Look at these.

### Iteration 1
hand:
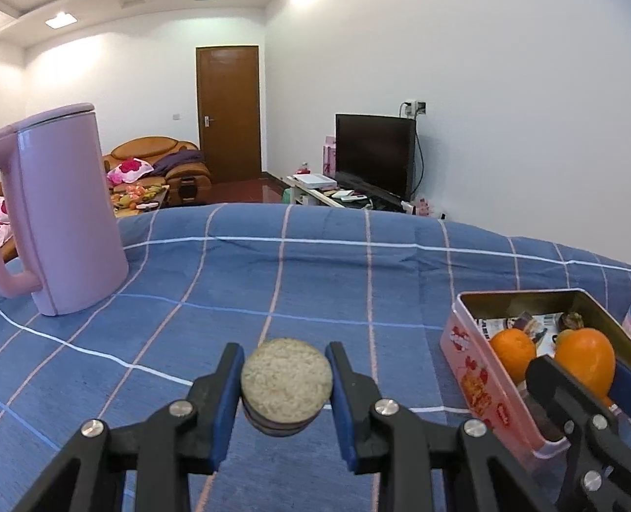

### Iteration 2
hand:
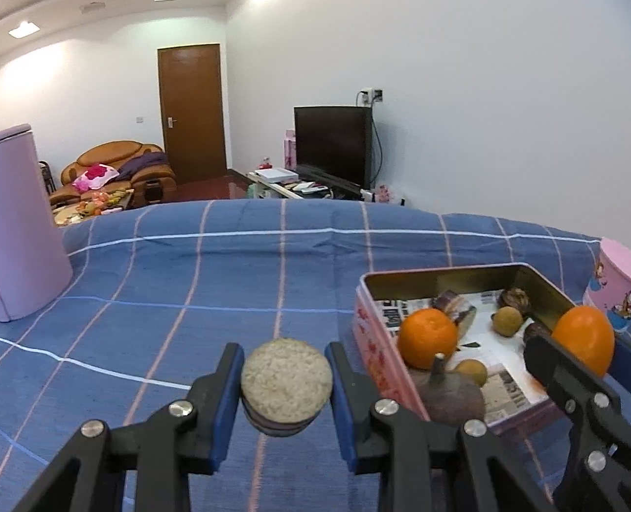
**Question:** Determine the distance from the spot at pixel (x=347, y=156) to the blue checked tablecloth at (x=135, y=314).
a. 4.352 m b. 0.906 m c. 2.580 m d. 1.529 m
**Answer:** d. 1.529 m

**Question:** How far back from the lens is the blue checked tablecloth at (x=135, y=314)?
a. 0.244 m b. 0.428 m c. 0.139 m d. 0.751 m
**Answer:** a. 0.244 m

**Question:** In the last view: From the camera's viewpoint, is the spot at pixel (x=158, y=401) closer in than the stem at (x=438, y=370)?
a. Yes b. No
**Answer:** b. No

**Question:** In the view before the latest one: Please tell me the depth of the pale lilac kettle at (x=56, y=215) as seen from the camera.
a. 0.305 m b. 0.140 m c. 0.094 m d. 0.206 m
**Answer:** d. 0.206 m

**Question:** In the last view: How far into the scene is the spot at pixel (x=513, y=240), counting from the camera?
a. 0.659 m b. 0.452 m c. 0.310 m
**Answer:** c. 0.310 m

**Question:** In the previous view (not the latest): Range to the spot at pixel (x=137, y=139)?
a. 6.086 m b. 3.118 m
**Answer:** b. 3.118 m

